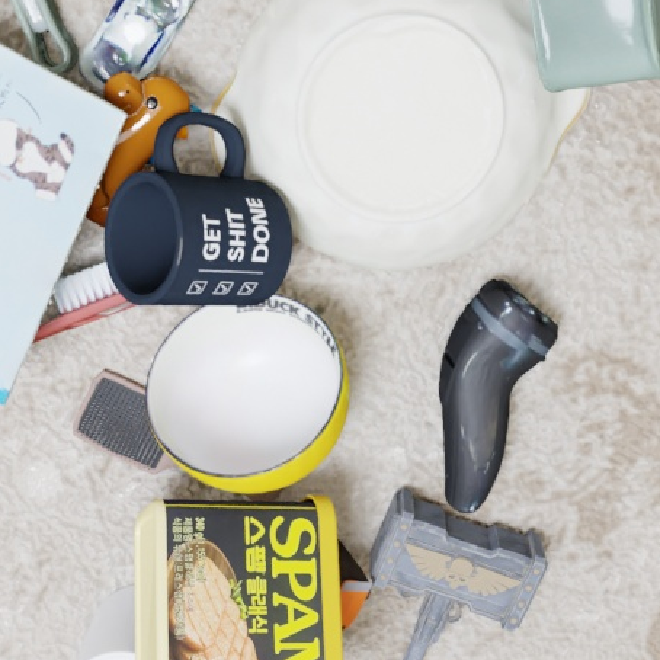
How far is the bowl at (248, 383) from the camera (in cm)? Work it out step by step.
Edge pixels: (146, 395), (349, 395)
True size across the line of sight ≈ 11.9 cm
Size in the image = 349 - 146 = 203 px
Focal length ≈ 1330 px
Depth = focal length · true size / size in the image = 1330 · 11.9 / 203 = 78.0 cm
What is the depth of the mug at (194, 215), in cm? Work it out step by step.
Edge pixels: (198, 111), (198, 306)
True size across the line of sight ≈ 10.7 cm
Size in the image = 306 - 111 = 195 px
Depth = focal length · true size / size in the image = 1330 · 10.7 / 195 = 73.0 cm
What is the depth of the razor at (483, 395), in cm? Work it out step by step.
Edge pixels: (532, 303), (446, 502)
True size across the line of sight ≈ 12.8 cm
Size in the image = √((532 - 446)² + (502 - 303)²) = 217 px
Depth = focal length · true size / size in the image = 1330 · 12.8 / 217 = 78.5 cm
